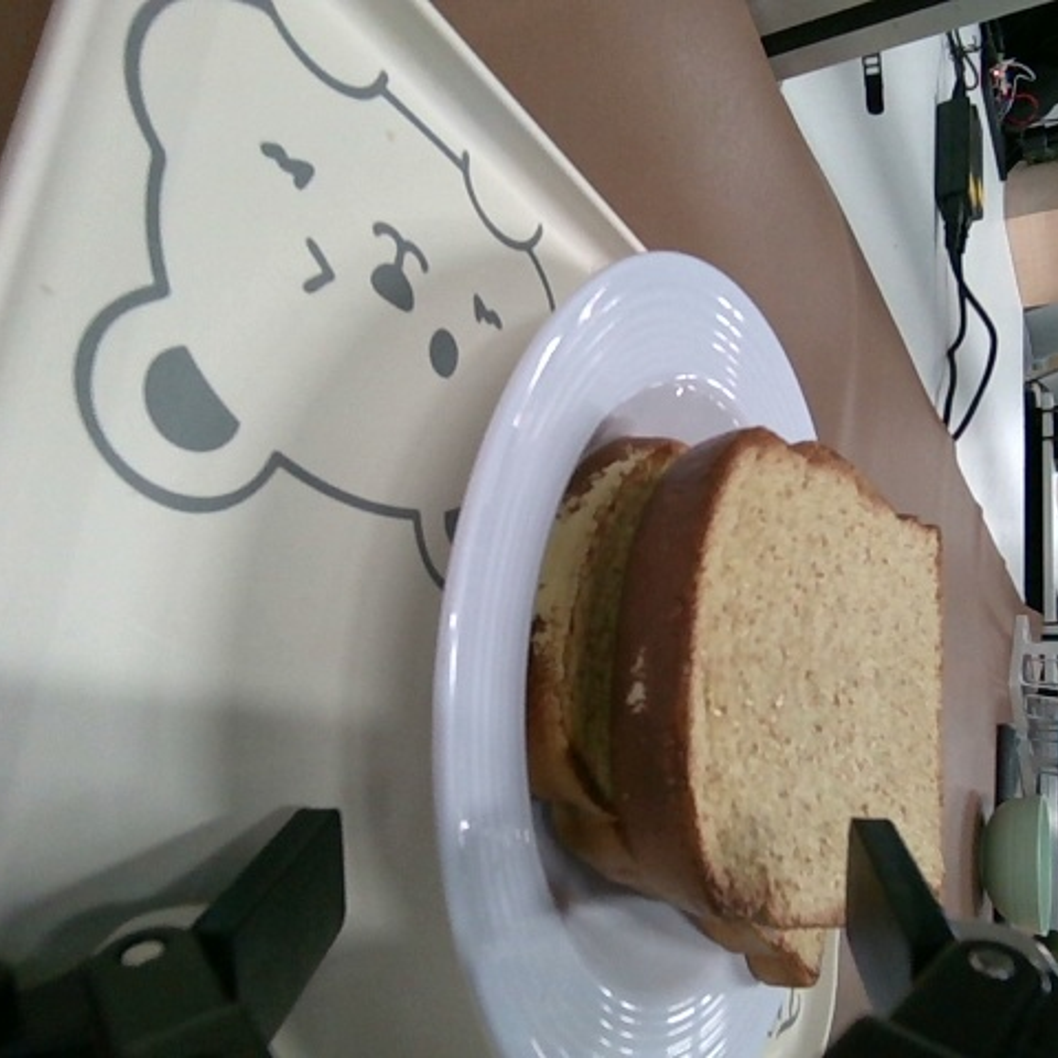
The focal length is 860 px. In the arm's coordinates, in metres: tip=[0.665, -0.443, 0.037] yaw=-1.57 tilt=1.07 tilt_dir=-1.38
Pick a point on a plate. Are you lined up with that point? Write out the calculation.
Plate: at (583, 968)
Where the gripper would land if lowered vertically: (596, 861)
Error right in the picture: about 0.014 m
Error up in the picture: about -0.027 m
Picture right, in the arm's axes = (cos(yaw), sin(yaw)) = (cos(-1.57), sin(-1.57)) = (0.001, -1.000)
Picture up, in the arm's axes = (-sin(yaw), cos(yaw)) = (1.000, 0.001)
Move = error right * picture right + error up * picture up = 0.014 * (0.001, -1.000) + (-0.027) * (1.000, 0.001) = (-0.027, -0.014) m
New position = tip + move = (0.665, -0.443) + (-0.027, -0.014) = (0.638, -0.457) m
Length of the move = sqrt((-0.027)^2 + (-0.014)^2) = 0.030 m
Lined up (within 0.02 m)? 0.030 >= 0.02, so no
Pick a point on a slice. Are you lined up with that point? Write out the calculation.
Slice: at (779, 655)
Where the gripper would land if lowered vertically: (596, 861)
Error right in the picture: about 0.034 m
Error up in the picture: about 0.038 m
Picture right, in the arm's axes = (cos(yaw), sin(yaw)) = (cos(-1.57), sin(-1.57)) = (0.001, -1.000)
Picture up, in the arm's axes = (-sin(yaw), cos(yaw)) = (1.000, 0.001)
Move = error right * picture right + error up * picture up = 0.034 * (0.001, -1.000) + 0.038 * (1.000, 0.001) = (0.038, -0.034) m
New position = tip + move = (0.665, -0.443) + (0.038, -0.034) = (0.703, -0.477) m
Length of the move = sqrt(0.038^2 + (-0.034)^2) = 0.051 m
Lined up (within 0.02 m)? 0.051 >= 0.02, so no
